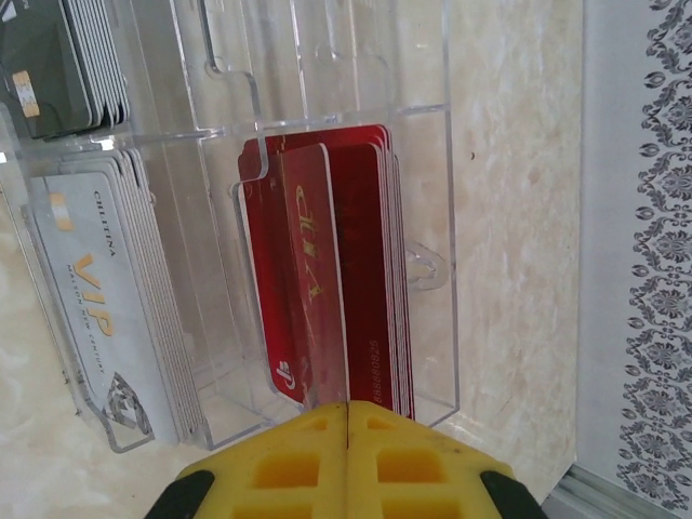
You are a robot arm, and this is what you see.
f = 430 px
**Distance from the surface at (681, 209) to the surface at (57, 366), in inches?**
18.5

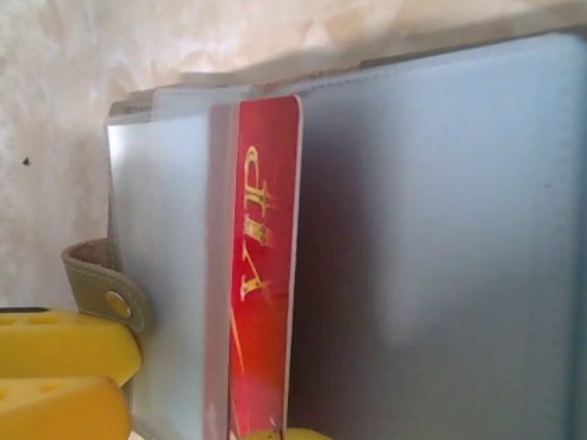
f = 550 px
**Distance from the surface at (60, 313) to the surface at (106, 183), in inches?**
1.8

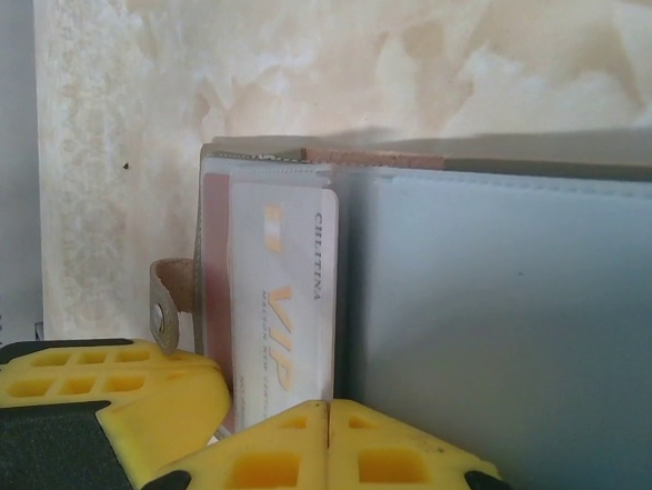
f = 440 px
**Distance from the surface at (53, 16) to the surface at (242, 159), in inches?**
12.8

